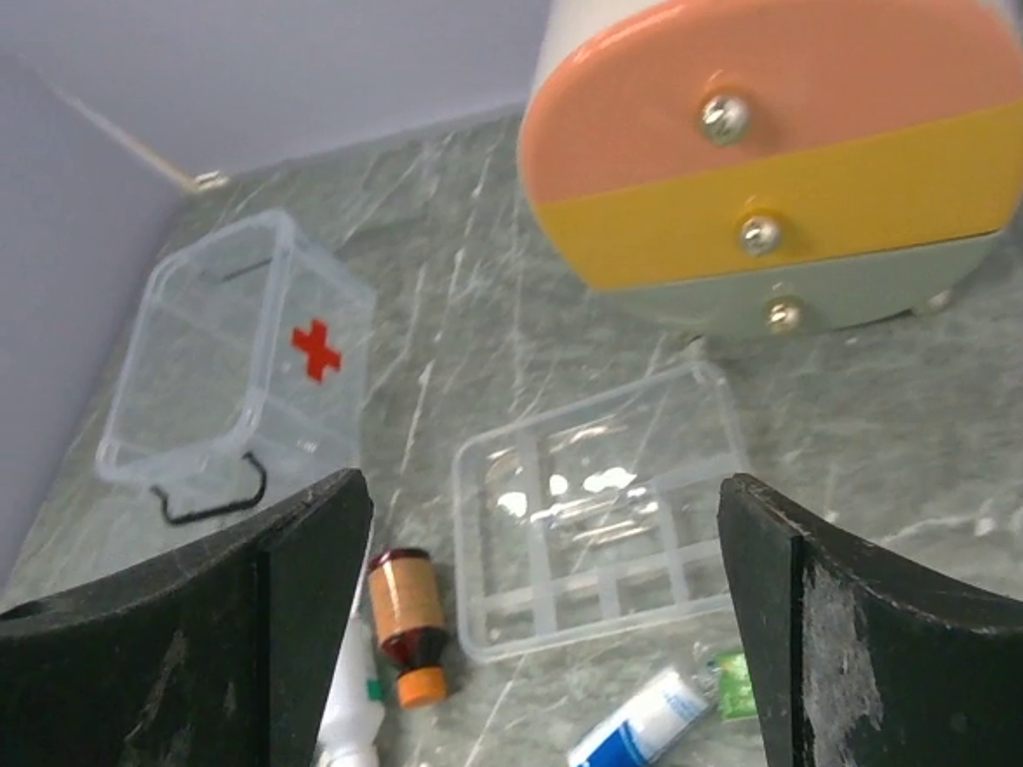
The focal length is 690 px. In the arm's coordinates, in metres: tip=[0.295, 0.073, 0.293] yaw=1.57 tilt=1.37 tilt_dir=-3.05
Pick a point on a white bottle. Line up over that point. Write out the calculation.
White bottle: at (345, 755)
Spot straight below the gripper: (786, 638)
Error right in the image ≈ -0.274 m
Error up in the image ≈ -0.060 m
Image right, in the arm's axes = (cos(yaw), sin(yaw)) = (cos(1.57), sin(1.57)) = (0.001, 1.000)
Image up, in the arm's axes = (-sin(yaw), cos(yaw)) = (-1.000, 0.001)
Move = error right · image right + error up · image up = -0.274 · (0.001, 1.000) + (-0.060) · (-1.000, 0.001) = (0.060, -0.274) m
Goal = tip + move = (0.295, 0.073) + (0.060, -0.274) = (0.355, -0.201) m
Length of the move = √(0.060² + (-0.274)²) = 0.280 m
Already lined up (within 0.02 m)? 0.280 ≥ 0.02, so no
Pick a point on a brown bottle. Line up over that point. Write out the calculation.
Brown bottle: at (411, 633)
Spot straight below the gripper: (786, 638)
Error right in the image ≈ -0.226 m
Error up in the image ≈ 0.011 m
Image right, in the arm's axes = (cos(yaw), sin(yaw)) = (cos(1.57), sin(1.57)) = (0.001, 1.000)
Image up, in the arm's axes = (-sin(yaw), cos(yaw)) = (-1.000, 0.001)
Move = error right · image right + error up · image up = -0.226 · (0.001, 1.000) + 0.011 · (-1.000, 0.001) = (-0.011, -0.226) m
Goal = tip + move = (0.295, 0.073) + (-0.011, -0.226) = (0.284, -0.153) m
Length of the move = √((-0.011)² + (-0.226)²) = 0.226 m
Already lined up (within 0.02 m)? 0.226 ≥ 0.02, so no
